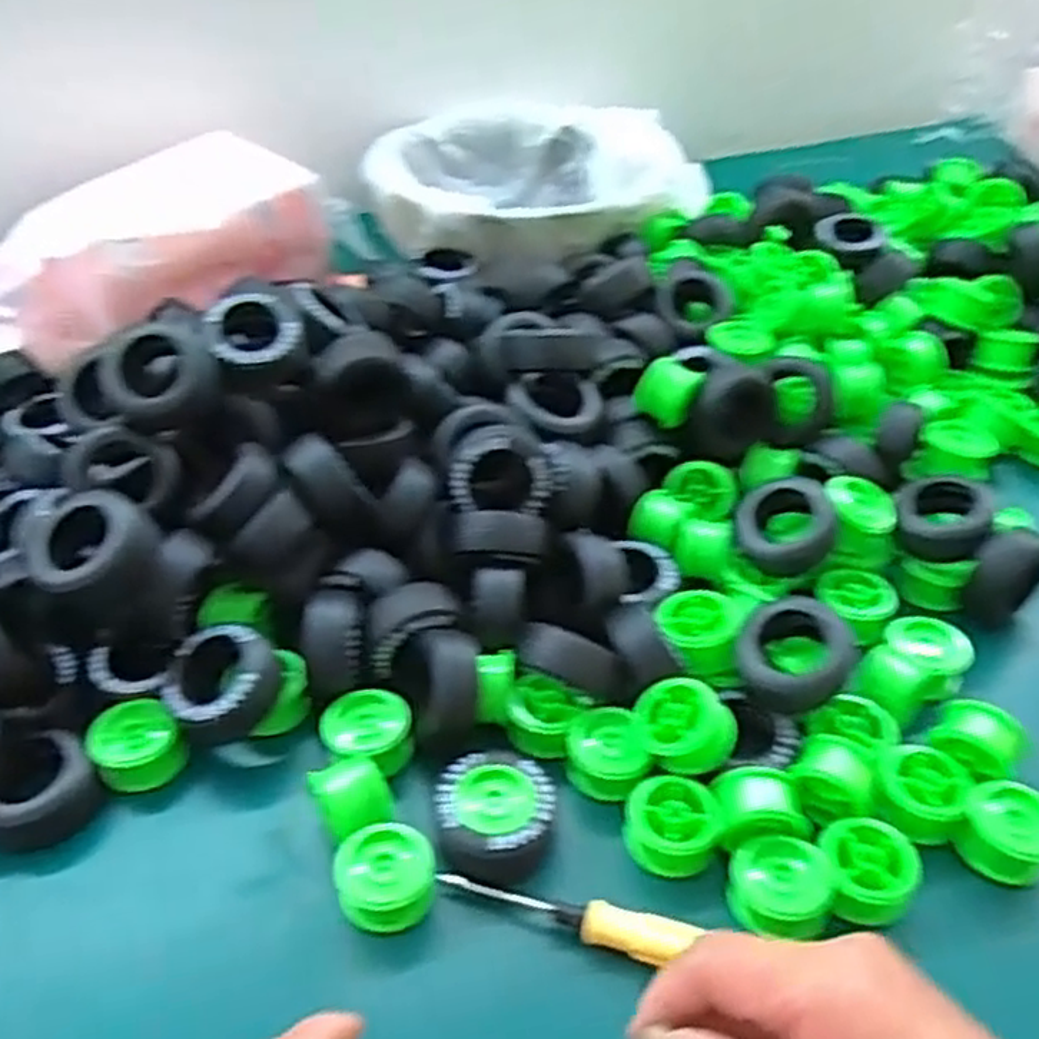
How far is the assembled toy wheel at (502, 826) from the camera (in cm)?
39.0
